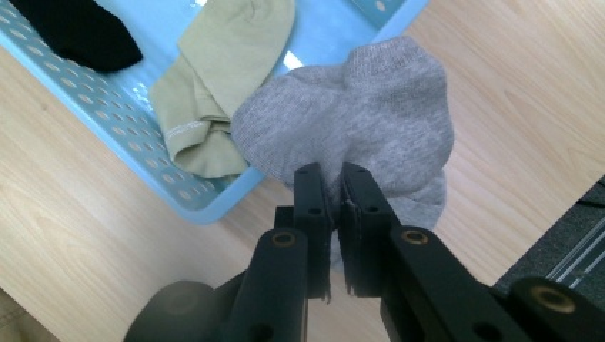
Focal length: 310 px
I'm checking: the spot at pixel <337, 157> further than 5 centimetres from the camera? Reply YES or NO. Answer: YES
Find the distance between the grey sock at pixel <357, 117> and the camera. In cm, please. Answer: 10.7
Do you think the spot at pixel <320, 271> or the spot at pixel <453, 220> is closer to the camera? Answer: spot at pixel <320, 271>
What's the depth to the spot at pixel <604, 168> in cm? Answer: 26.2
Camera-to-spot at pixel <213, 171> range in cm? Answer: 23.9
